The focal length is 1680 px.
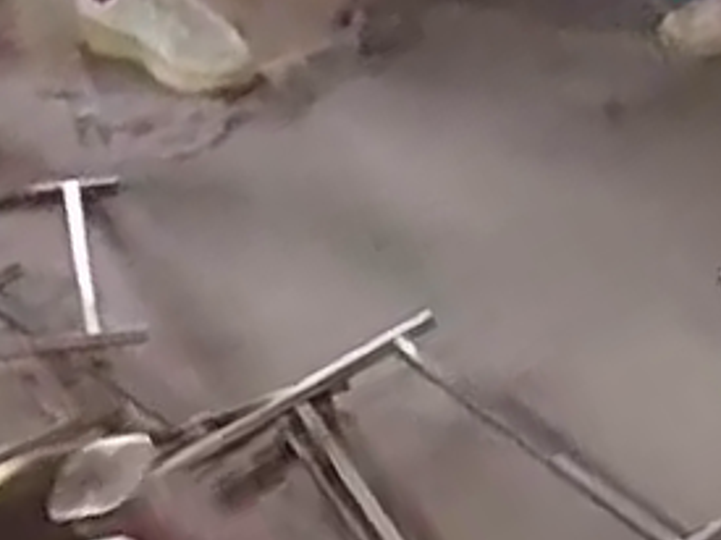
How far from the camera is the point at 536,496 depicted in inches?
56.66

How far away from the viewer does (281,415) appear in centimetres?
149.1

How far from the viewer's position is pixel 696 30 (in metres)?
2.033

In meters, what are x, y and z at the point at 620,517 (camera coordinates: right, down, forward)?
(0.213, 0.206, 1.421)

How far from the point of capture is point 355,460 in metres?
1.467

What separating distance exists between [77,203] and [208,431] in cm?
41.5

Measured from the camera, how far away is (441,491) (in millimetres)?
1447

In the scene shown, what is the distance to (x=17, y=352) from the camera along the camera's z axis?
1.518m

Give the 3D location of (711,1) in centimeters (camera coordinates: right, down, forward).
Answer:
(40.2, -31.0, 202.2)

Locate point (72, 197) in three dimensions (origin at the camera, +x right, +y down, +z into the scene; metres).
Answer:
(-0.308, -0.077, 1.770)

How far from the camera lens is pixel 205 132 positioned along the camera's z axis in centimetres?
187.8

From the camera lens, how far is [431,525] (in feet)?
4.665

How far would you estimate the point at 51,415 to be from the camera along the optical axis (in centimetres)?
148.3
